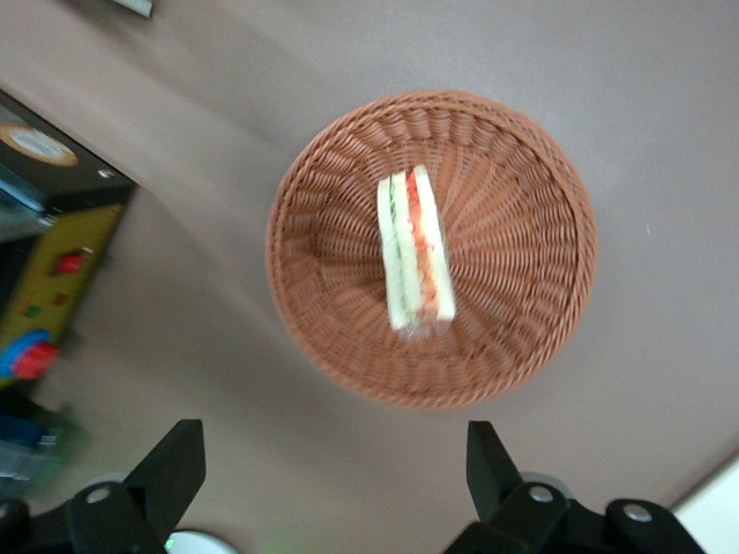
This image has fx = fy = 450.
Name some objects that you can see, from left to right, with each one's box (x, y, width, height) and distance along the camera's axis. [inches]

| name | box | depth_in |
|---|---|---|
| black and yellow machine | [0, 91, 135, 298] | 14.5 |
| brown wicker basket | [267, 90, 330, 319] | 16.6 |
| wrapped sandwich | [378, 165, 78, 173] | 13.5 |

